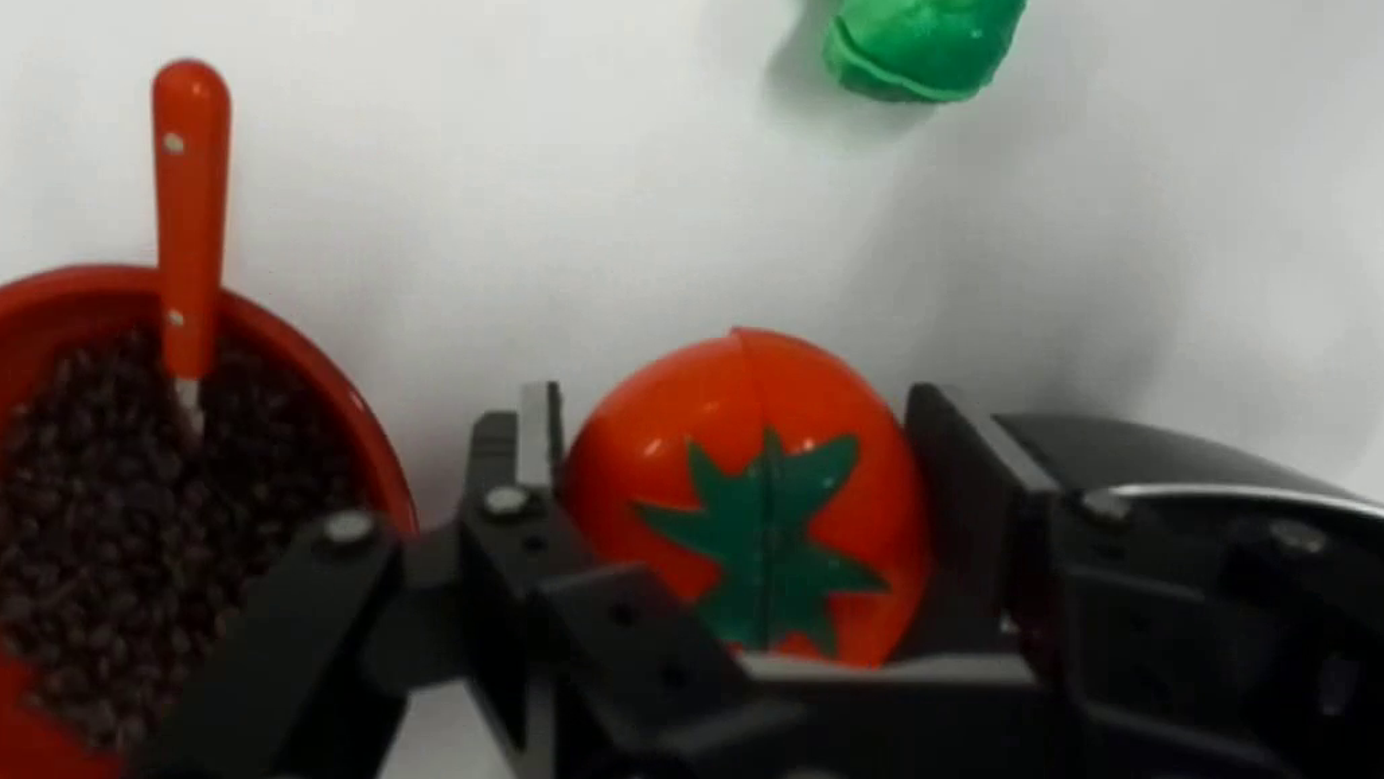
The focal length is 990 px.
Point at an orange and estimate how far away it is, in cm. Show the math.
Position in the image: (804, 423)
Edge pixels: (621, 386), (919, 600)
Span in the image = √((919 − 621)² + (600 − 386)²) = 367 px
Physical span ≈ 5.4 cm
Depth = focal length × physical span / span in the image = 990 × 5.4 / 367 = 14.6 cm
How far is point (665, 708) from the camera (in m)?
0.084
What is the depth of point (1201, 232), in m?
0.282
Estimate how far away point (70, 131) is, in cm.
31.4
